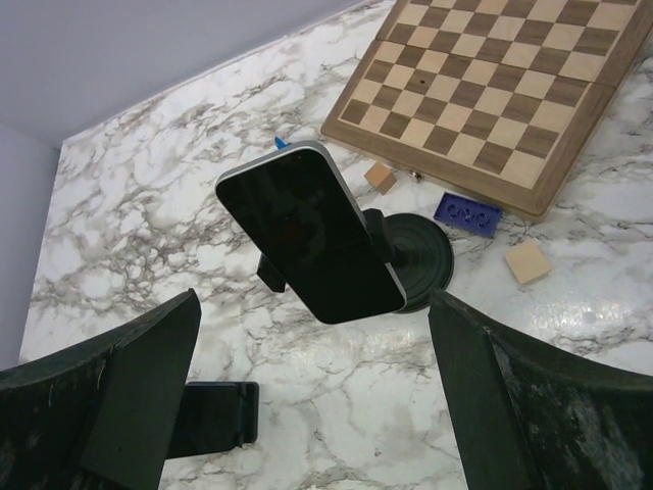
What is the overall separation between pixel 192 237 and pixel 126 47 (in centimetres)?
34.8

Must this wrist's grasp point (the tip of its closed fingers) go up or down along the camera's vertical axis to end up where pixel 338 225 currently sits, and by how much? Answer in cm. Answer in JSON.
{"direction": "up", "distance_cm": 3.3}

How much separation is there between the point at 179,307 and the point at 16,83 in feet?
2.805

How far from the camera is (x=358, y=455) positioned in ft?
1.361

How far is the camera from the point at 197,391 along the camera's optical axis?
0.430m

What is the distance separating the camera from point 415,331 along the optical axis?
16.69 inches

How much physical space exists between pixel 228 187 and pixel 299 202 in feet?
0.133

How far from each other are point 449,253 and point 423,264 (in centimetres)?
2.9

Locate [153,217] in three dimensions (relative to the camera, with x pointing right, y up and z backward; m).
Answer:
(-0.293, 0.049, -0.665)

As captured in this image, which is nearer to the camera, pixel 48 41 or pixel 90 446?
pixel 90 446

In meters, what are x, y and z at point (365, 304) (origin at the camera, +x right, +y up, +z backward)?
(0.026, -0.041, -0.285)

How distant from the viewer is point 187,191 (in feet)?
2.116

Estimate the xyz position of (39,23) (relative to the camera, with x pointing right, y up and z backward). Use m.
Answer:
(-0.448, 0.345, -0.613)

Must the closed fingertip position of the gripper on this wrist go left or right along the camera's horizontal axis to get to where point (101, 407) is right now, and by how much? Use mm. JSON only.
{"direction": "left", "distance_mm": 43}

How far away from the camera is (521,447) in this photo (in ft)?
0.254

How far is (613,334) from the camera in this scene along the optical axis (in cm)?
34.7

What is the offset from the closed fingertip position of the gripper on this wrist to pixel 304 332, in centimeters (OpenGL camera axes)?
(-2.4, -8.2, -33.3)

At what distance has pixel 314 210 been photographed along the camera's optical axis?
0.229 m

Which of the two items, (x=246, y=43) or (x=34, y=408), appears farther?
(x=246, y=43)

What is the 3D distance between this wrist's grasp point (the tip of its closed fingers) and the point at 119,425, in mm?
74

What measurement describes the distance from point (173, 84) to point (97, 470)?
30.94 inches

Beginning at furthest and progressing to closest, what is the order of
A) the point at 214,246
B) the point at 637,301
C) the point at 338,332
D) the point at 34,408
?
the point at 214,246, the point at 338,332, the point at 637,301, the point at 34,408

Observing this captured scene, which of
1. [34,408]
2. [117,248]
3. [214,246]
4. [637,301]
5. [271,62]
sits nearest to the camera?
[34,408]

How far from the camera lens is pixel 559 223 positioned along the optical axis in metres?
0.390

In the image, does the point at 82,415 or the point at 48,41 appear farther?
the point at 48,41

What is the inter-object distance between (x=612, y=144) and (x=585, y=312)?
0.169m

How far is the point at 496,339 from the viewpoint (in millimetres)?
95
